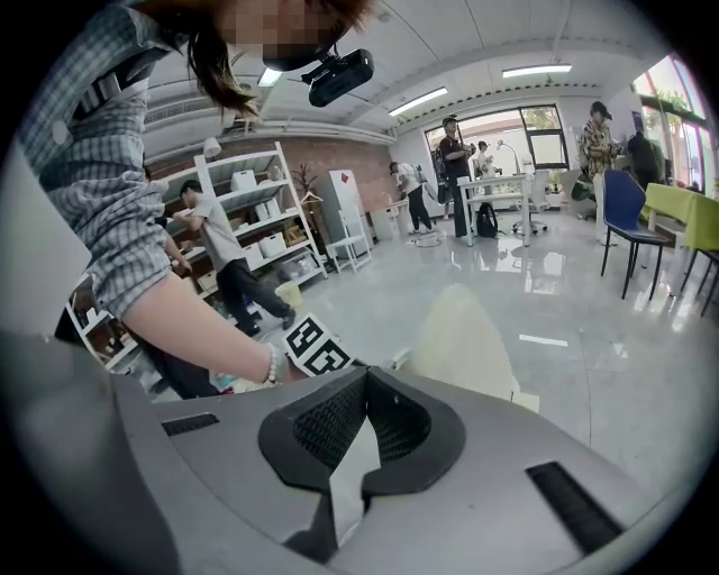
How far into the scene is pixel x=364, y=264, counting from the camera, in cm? 251.9 centimeters
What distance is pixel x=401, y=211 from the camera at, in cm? 405.6 centimeters
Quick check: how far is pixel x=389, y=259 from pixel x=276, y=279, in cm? 150.8 centimeters
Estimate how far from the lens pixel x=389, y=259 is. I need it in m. 2.370 meters
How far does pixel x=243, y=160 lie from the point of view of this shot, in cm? 141.0 centimeters
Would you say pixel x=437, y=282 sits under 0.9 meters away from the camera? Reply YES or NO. NO
